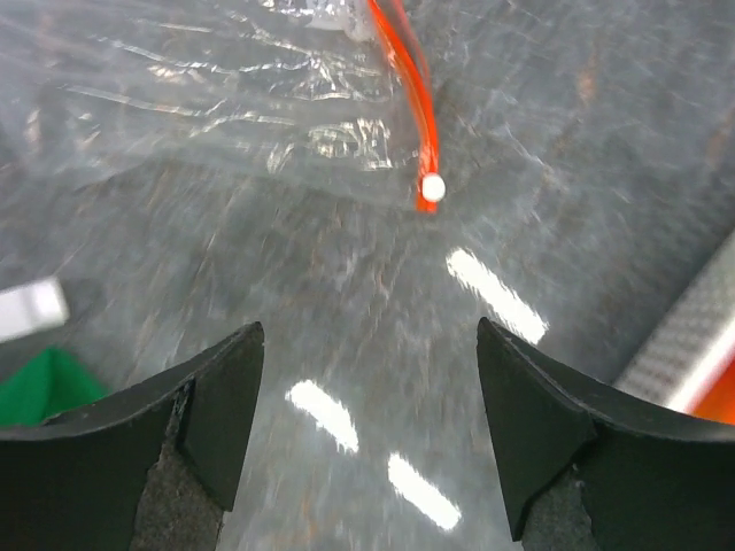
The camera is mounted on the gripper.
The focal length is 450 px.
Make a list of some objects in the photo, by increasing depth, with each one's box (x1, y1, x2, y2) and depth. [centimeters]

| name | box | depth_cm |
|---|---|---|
| white plastic object | [0, 278, 69, 342] | 27.5 |
| white plastic object | [421, 173, 447, 203] | 28.8 |
| green object | [0, 348, 108, 427] | 29.0 |
| clear plastic bag | [0, 0, 418, 207] | 30.0 |

